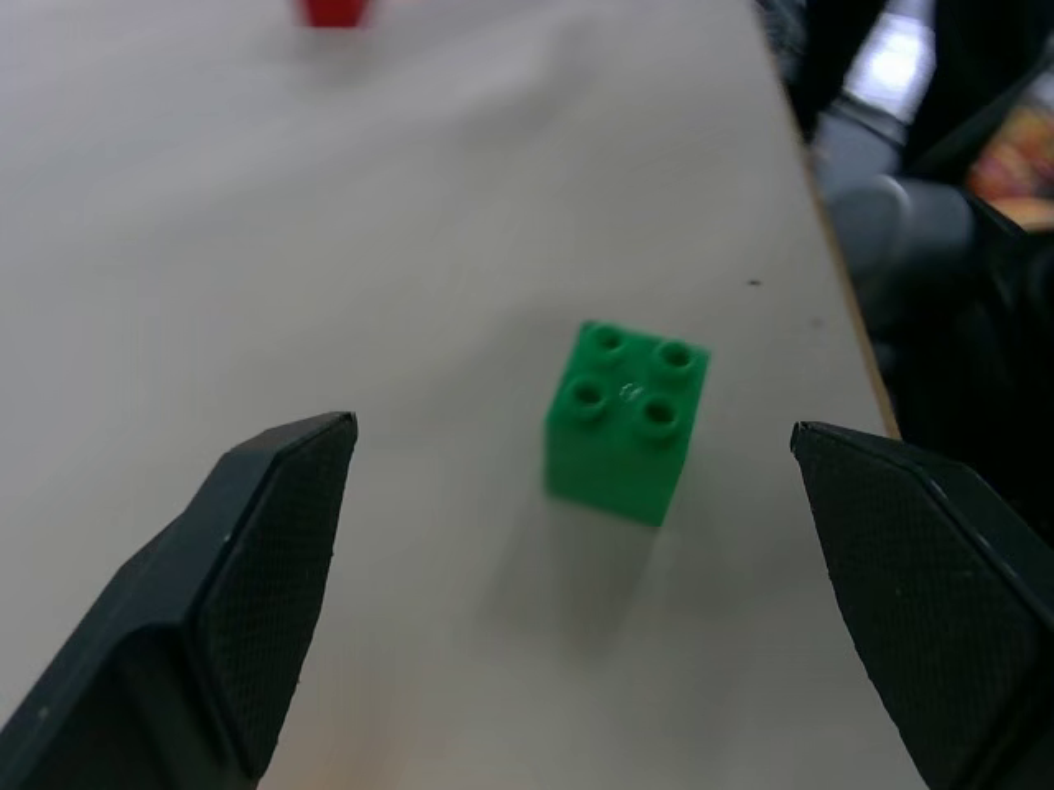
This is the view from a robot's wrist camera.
Length of the green cube (longest side)? (Unit: cm) Leave out the unit.
4.3

Is the green cube's width under 1 cm?
no

How far away does the green cube sit from the point where this was shot? (Unit: cm) Leave out the unit.
13.8

